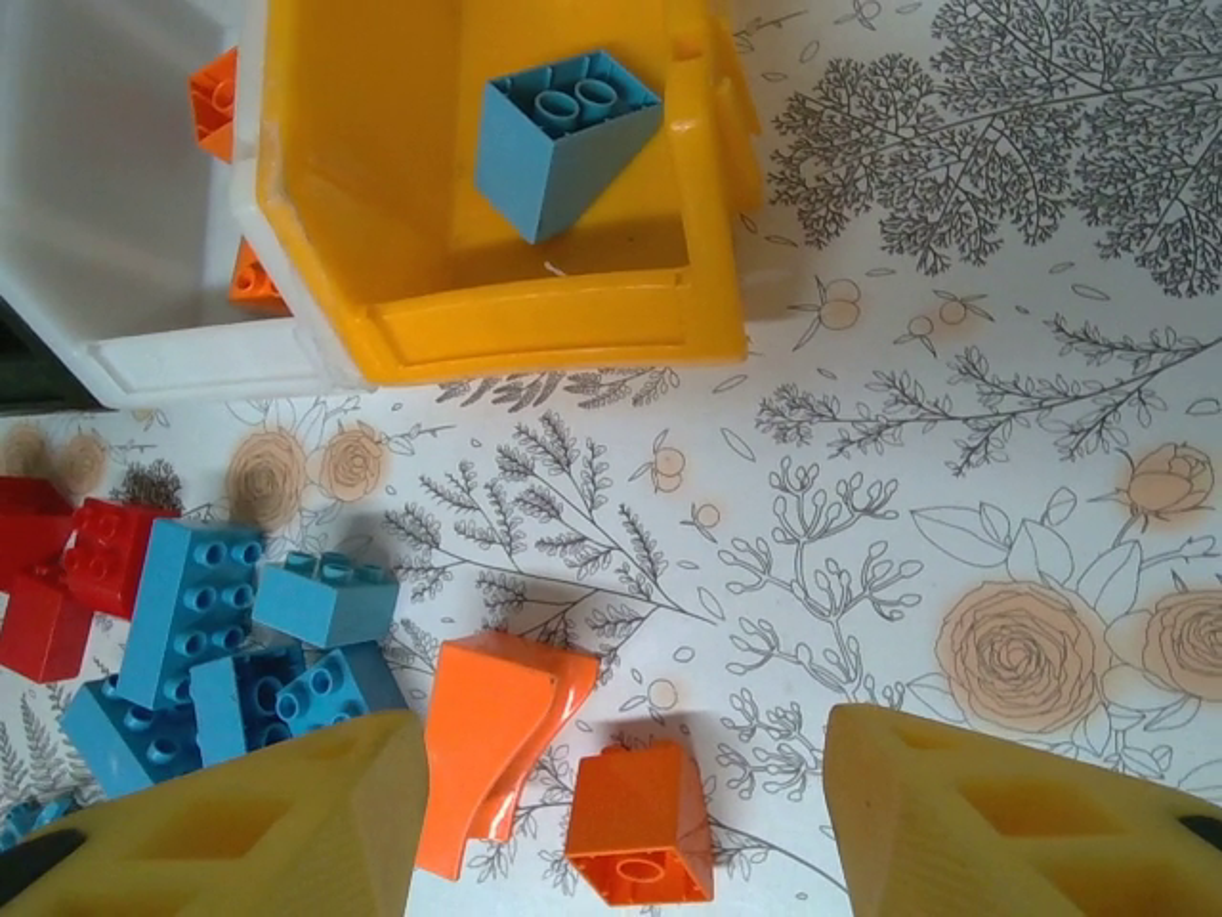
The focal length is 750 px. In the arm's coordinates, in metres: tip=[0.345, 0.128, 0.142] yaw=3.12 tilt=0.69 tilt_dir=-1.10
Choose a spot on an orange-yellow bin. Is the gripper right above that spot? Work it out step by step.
Orange-yellow bin: pixel (422, 239)
Going straight down, the gripper lands at: (786, 647)
Offset right in the picture ≈ -0.108 m
Offset up in the picture ≈ 0.132 m
Picture right, in the arm's axes = (cos(yaw), sin(yaw)) = (cos(3.12), sin(3.12)) = (-1.000, 0.022)
Picture up, in the arm's axes = (-sin(yaw), cos(yaw)) = (-0.022, -1.000)
Move = offset right × picture right + offset up × picture up = -0.108 × (-1.000, 0.022) + 0.132 × (-0.022, -1.000) = (0.105, -0.134) m
New position = tip + move = (0.345, 0.128) + (0.105, -0.134) = (0.450, -0.006) m
Length of the move = √(0.105² + (-0.134)²) = 0.170 m
Lined up (within 0.02 m)? 0.170 ≥ 0.02, so no
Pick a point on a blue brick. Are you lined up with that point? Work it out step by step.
Blue brick: pixel (197, 581)
Going straight down, the gripper lands at: (786, 647)
Offset right in the picture ≈ -0.200 m
Offset up in the picture ≈ 0.022 m
Picture right, in the arm's axes = (cos(yaw), sin(yaw)) = (cos(3.12), sin(3.12)) = (-1.000, 0.022)
Picture up, in the arm's axes = (-sin(yaw), cos(yaw)) = (-0.022, -1.000)
Move = offset right × picture right + offset up × picture up = -0.200 × (-1.000, 0.022) + 0.022 × (-0.022, -1.000) = (0.200, -0.026) m
New position = tip + move = (0.345, 0.128) + (0.200, -0.026) = (0.545, 0.102) m
Length of the move = √(0.200² + (-0.026)²) = 0.202 m
Lined up (within 0.02 m)? 0.202 ≥ 0.02, so no
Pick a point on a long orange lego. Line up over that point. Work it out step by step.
Long orange lego: pixel (506, 692)
Going straight down, the gripper lands at: (786, 647)
Offset right in the picture ≈ -0.073 m
Offset up in the picture ≈ -0.011 m
Picture right, in the arm's axes = (cos(yaw), sin(yaw)) = (cos(3.12), sin(3.12)) = (-1.000, 0.022)
Picture up, in the arm's axes = (-sin(yaw), cos(yaw)) = (-0.022, -1.000)
Move = offset right × picture right + offset up × picture up = -0.073 × (-1.000, 0.022) + (-0.011) × (-0.022, -1.000) = (0.073, 0.009) m
New position = tip + move = (0.345, 0.128) + (0.073, 0.009) = (0.418, 0.137) m
Length of the move = √(0.073² + 0.009²) = 0.074 m
Lined up already (within 0.02 m)? 0.074 ≥ 0.02, so no
